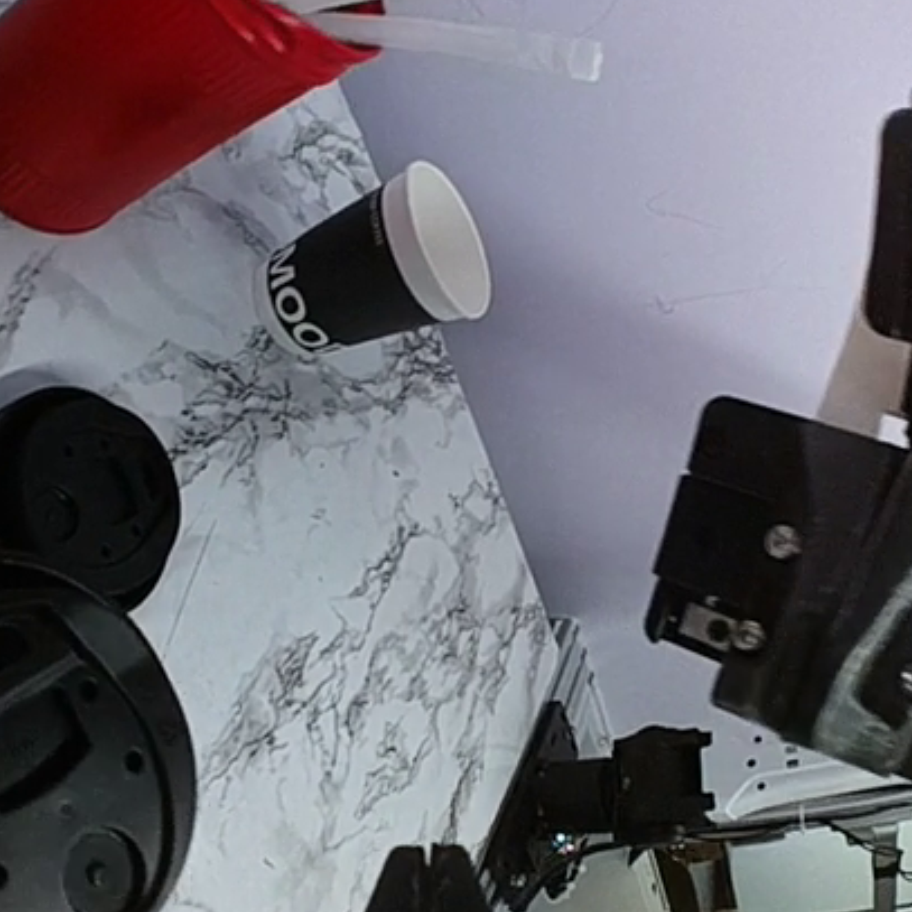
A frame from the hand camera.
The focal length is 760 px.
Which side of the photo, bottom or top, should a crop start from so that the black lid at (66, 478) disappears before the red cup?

Bottom

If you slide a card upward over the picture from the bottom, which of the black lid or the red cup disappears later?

The red cup

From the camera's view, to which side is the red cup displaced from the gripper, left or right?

Left

